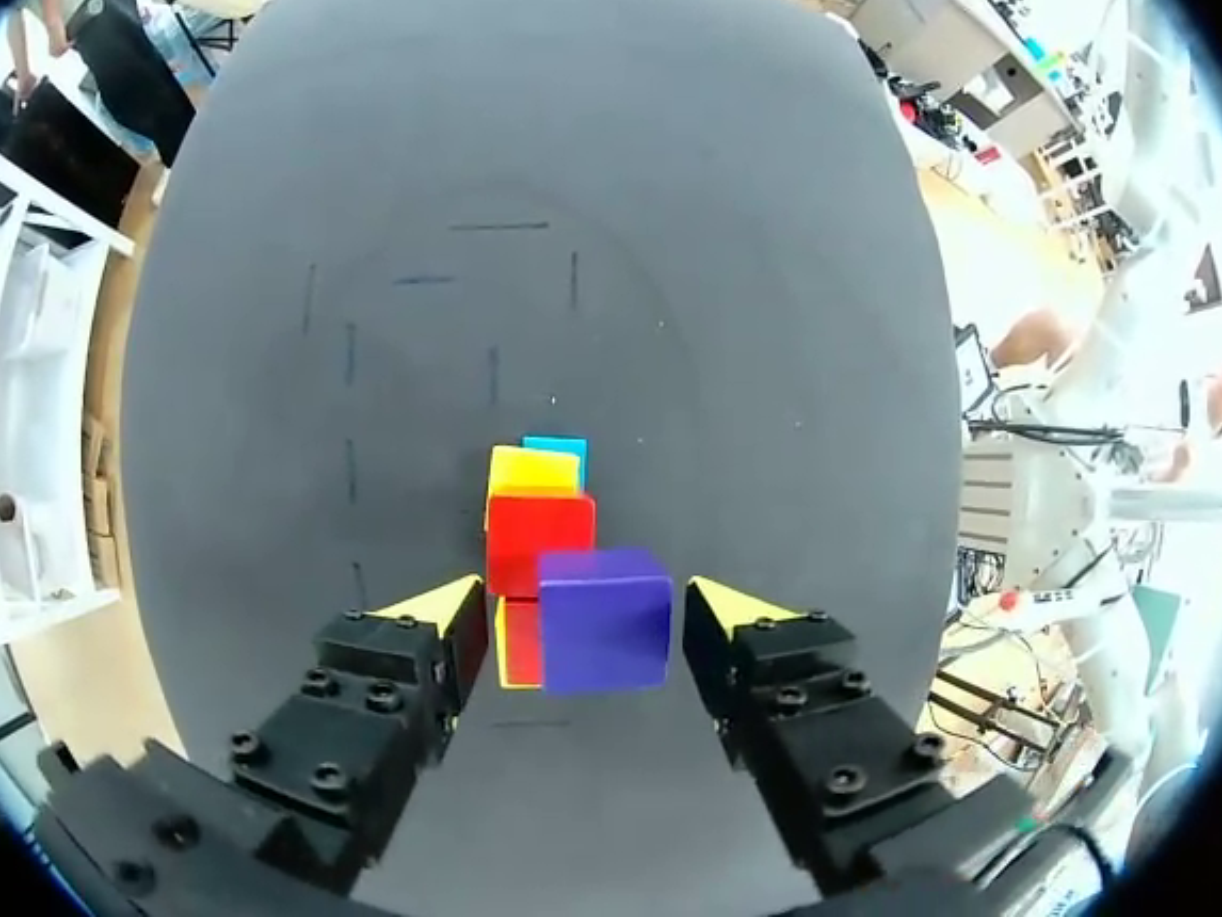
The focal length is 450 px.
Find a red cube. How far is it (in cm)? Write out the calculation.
Location: (527, 527)
Edges: (487, 547), (591, 547)
Apparent span = 591 - 487 = 104 px
True span ≈ 3.0 cm
Depth = focal length × true span / apparent span = 450 × 3.0 / 104 = 13.0 cm
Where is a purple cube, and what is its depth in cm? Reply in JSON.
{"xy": [602, 598], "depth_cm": 9.5}
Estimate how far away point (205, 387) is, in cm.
21.3
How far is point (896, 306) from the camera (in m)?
0.286
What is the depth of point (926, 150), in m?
1.126
